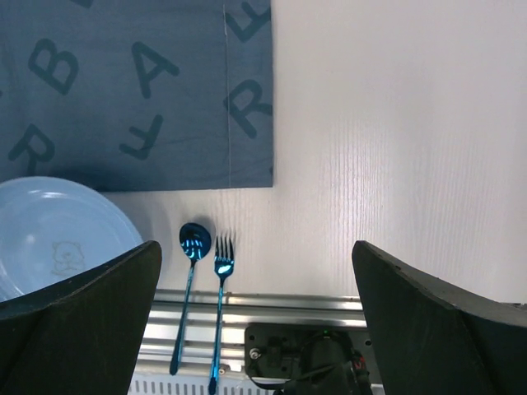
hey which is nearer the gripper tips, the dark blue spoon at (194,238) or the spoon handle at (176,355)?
the dark blue spoon
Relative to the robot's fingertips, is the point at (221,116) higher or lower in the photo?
higher
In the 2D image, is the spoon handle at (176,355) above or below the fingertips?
below
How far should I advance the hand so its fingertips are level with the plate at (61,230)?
0.144 m
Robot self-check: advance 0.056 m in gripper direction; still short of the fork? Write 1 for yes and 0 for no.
1
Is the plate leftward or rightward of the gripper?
left
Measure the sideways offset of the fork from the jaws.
0.043 m left
